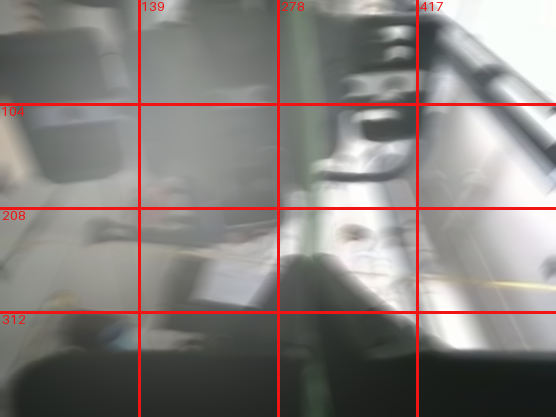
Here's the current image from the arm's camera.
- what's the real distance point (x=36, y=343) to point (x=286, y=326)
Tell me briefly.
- Roughly 2.92 m in a straight line.
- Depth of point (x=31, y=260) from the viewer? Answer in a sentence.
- Point (x=31, y=260) sits about 2.24 m away.
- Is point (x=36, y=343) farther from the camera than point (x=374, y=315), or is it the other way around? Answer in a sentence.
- It would be point (x=36, y=343).
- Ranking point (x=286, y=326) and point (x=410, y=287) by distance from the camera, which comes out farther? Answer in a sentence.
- Point (x=410, y=287) sits farther back.
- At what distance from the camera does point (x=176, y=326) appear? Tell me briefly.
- Somewhere near 5.13 m.
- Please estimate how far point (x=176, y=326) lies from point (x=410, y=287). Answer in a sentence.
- They're about 3.12 m apart.
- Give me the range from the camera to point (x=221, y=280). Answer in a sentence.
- It's about 5.56 m away.
